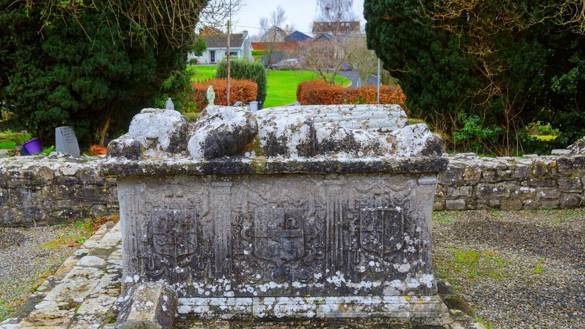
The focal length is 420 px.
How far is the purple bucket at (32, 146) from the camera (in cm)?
720.3
